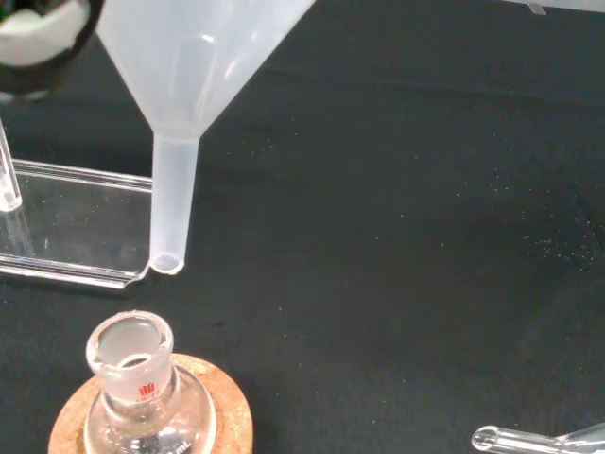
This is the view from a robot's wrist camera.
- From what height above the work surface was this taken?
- about 244mm
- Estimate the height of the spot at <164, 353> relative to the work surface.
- about 89mm
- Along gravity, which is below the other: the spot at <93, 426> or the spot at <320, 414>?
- the spot at <320, 414>
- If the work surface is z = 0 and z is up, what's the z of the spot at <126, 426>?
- about 53mm
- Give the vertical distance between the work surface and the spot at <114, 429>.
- about 49mm
